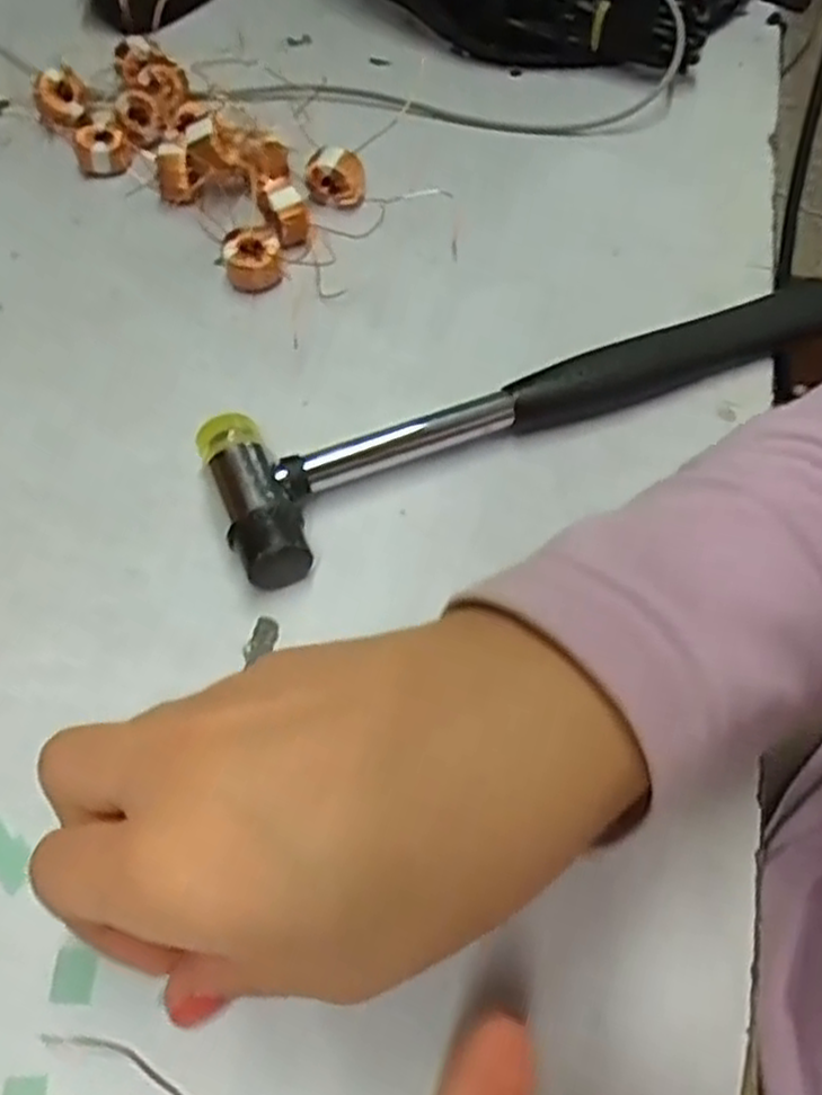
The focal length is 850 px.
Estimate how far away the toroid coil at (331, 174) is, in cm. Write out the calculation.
Edge pixels: (335, 146), (335, 209)
Physical span ≈ 2.7 cm
Span in the image = 209 - 146 = 63 px
Distance from the camera = focal length · physical span / span in the image = 850 · 2.7 / 63 = 36.4 cm
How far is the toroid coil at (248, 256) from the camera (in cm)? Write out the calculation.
Edge pixels: (253, 226), (253, 295)
Physical span ≈ 2.8 cm
Span in the image = 295 - 226 = 69 px
Distance from the camera = focal length · physical span / span in the image = 850 · 2.8 / 69 = 34.5 cm
